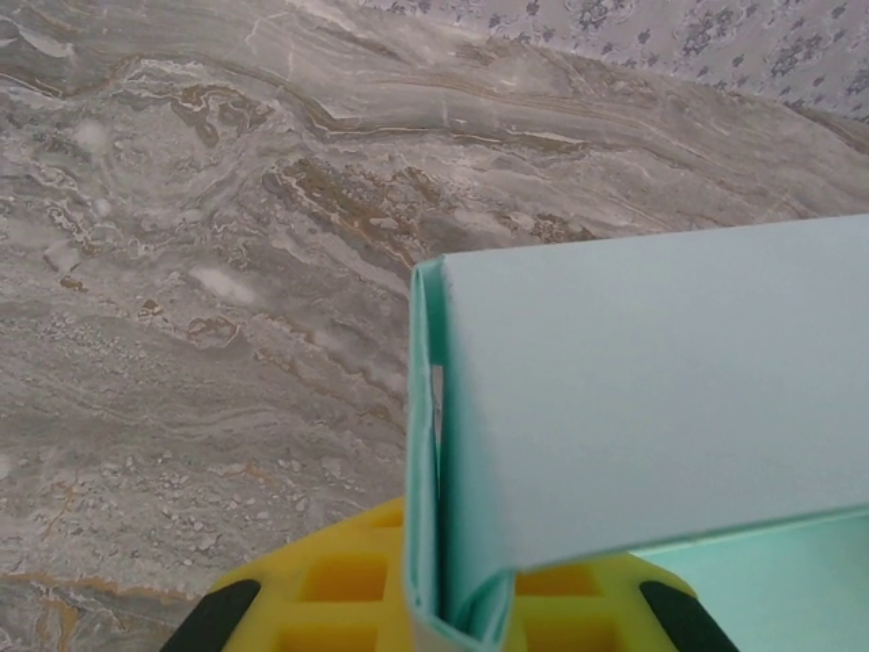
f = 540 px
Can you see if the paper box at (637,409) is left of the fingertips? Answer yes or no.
No

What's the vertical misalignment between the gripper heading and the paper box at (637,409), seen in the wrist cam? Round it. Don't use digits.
Up: three centimetres

